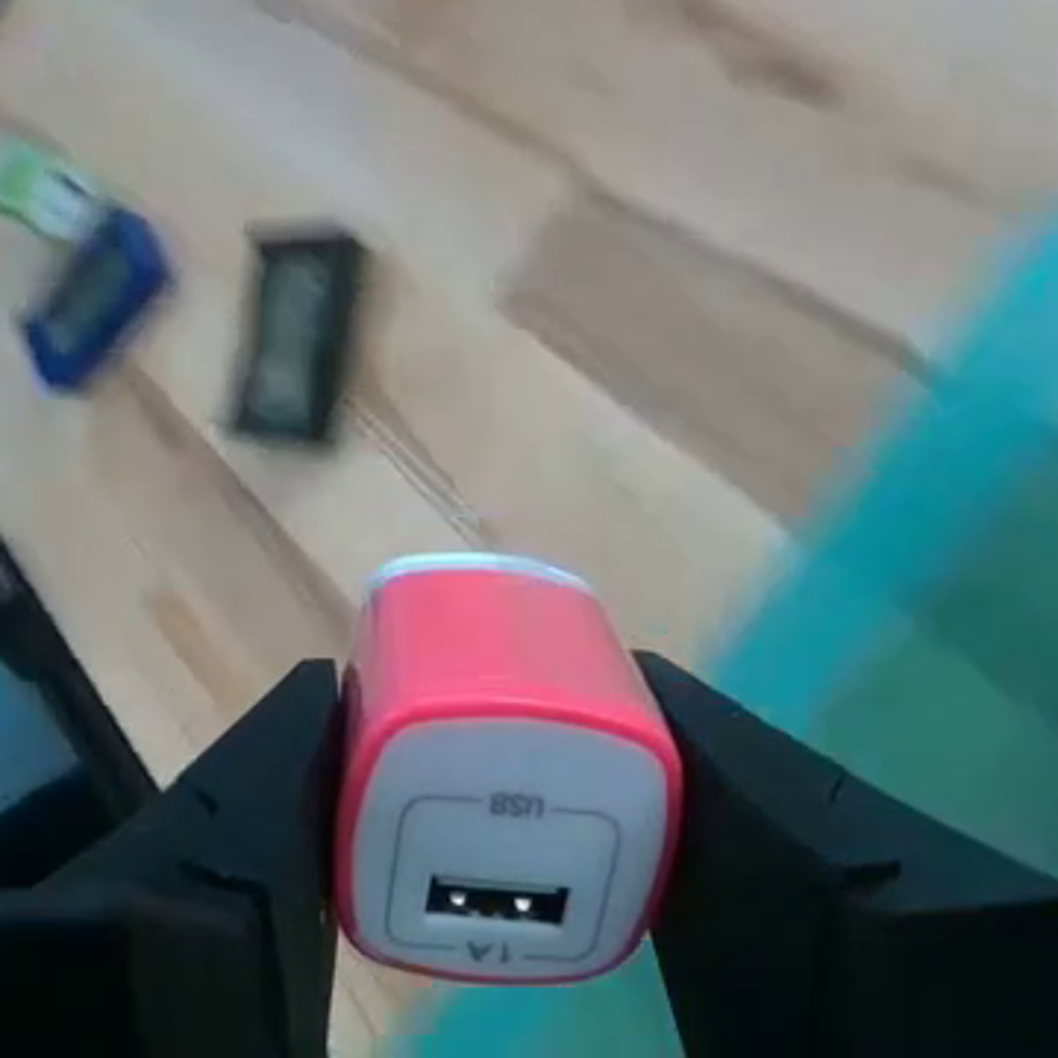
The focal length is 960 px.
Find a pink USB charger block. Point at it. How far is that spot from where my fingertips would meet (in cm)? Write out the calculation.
Where the fingertips would meet: pixel (499, 689), depth ≈ 10.9 cm
Pink USB charger block: pixel (512, 789), depth ≈ 8.0 cm
Ahead = object depth − fingertip depth = 8.0 − 10.9 = -2.9 cm
Right of the fingertips ≈ -0.2 cm
Down from the fingertips ≈ 0.3 cm
Total distance = √(ahead² + right² + down²) = √((-2.9)² + (-0.2)² + 0.3²) = 2.9 cm
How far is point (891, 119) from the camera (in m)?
0.20
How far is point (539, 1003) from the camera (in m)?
0.22
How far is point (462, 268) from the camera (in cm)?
26.1
